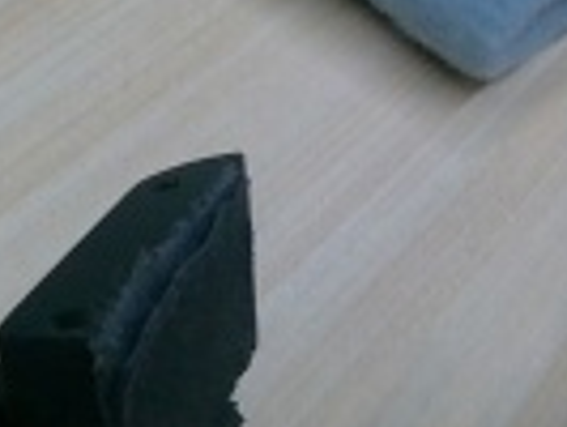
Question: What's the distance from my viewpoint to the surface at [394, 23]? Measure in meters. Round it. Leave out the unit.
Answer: 0.18

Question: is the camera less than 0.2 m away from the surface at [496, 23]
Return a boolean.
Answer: True

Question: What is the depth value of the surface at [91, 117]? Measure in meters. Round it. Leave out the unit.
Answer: 0.17

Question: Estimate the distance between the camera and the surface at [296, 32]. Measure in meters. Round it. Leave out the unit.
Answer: 0.18

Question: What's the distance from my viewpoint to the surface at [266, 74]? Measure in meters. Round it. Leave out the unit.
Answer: 0.17

